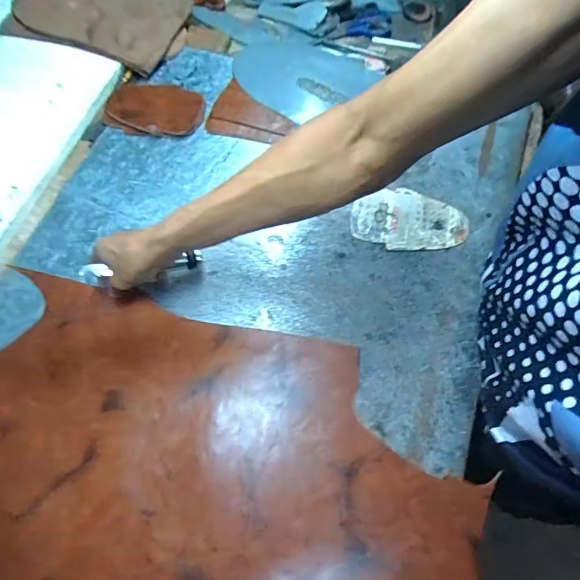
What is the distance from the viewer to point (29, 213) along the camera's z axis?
593mm

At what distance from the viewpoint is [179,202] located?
57.9cm

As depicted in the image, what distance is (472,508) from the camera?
1.331 ft

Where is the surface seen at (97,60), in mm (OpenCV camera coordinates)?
(-330, -394, 684)

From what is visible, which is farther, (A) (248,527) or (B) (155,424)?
(B) (155,424)

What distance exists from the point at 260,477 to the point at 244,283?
232 mm

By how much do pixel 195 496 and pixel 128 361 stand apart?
0.17 meters

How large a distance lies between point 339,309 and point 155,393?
0.795 feet

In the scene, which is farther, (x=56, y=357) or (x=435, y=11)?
(x=435, y=11)

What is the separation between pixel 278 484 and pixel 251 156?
0.45 meters

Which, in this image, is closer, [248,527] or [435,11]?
[248,527]

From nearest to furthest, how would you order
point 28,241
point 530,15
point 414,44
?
point 530,15
point 28,241
point 414,44

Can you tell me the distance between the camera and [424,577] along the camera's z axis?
381mm

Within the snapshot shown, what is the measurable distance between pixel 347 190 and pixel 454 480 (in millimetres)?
320

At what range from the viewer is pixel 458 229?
53.4 cm

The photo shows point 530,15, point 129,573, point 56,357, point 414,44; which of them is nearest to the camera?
point 530,15

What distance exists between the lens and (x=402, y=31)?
2.374 ft

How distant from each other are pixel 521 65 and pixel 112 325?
46.3 centimetres

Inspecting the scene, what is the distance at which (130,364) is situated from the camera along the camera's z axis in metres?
0.47

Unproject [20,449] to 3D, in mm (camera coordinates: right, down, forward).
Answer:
(-309, 183, 457)

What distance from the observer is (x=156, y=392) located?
468mm

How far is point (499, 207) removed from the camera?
0.54 m

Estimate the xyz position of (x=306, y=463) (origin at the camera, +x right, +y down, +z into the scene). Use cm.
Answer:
(1.8, 19.0, 43.6)
